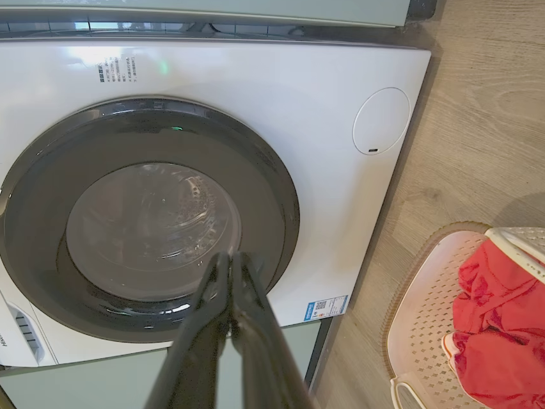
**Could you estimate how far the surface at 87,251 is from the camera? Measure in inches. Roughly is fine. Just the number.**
20

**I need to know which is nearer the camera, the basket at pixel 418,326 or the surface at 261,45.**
surface at 261,45

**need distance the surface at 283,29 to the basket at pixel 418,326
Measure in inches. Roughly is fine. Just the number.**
20

